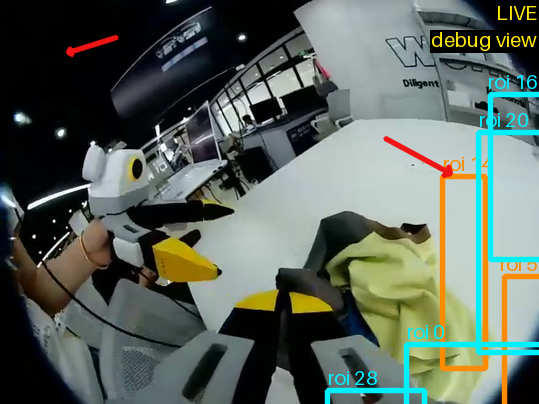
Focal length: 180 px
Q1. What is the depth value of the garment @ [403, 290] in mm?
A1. 131 millimetres

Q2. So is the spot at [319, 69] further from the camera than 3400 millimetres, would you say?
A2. no

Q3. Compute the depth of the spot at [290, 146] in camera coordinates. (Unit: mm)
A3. 2150 millimetres

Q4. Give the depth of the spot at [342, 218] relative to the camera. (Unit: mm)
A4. 274 millimetres

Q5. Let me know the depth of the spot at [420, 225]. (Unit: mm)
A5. 209 millimetres

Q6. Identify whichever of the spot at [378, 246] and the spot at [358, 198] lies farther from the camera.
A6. the spot at [358, 198]

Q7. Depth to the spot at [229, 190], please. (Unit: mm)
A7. 3303 millimetres

